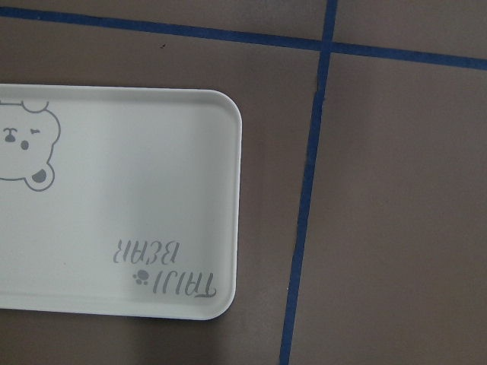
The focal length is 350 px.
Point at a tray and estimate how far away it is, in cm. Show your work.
Location: (120, 176)
Edges: (114, 314), (121, 88)
Size in pixels = √((121 - 114)² + (314 - 88)²) = 226 px
True size ≈ 22.4 cm
Distance from the camera = focal length · true size / size in pixels = 350 · 22.4 / 226 = 34.7 cm
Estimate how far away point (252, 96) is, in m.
0.346
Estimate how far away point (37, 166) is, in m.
0.353
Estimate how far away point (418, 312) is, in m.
0.346
